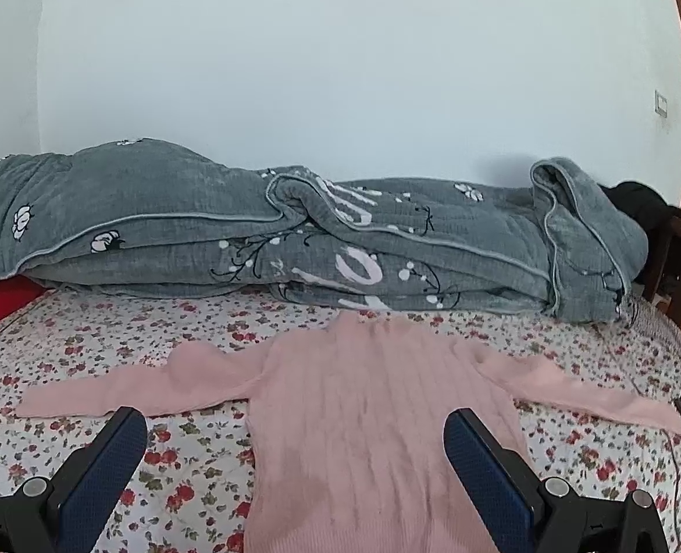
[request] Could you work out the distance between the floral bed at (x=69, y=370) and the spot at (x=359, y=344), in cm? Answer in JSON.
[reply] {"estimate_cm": 49.4}
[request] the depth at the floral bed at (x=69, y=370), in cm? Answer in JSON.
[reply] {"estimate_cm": 44.6}
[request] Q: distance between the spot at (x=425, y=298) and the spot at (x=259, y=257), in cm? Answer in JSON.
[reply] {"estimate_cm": 34.3}
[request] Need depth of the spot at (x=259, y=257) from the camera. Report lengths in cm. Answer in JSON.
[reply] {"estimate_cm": 67.7}
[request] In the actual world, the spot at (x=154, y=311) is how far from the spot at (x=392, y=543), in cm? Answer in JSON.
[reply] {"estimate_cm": 59.4}
